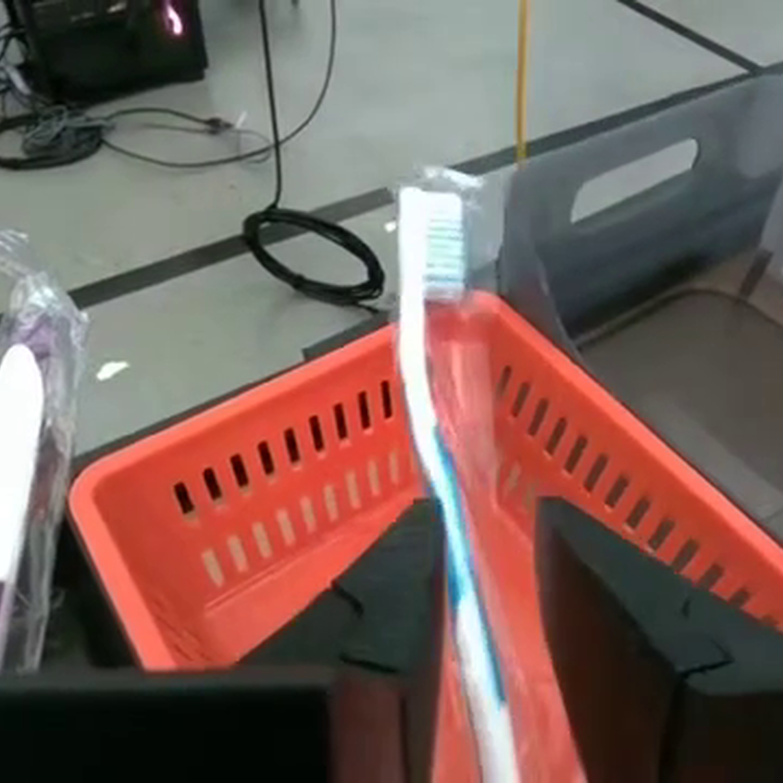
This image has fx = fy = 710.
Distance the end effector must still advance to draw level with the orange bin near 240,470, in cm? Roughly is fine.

6

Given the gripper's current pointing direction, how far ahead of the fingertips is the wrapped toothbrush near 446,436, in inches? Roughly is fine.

2

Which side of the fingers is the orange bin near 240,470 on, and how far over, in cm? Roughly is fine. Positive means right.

-5

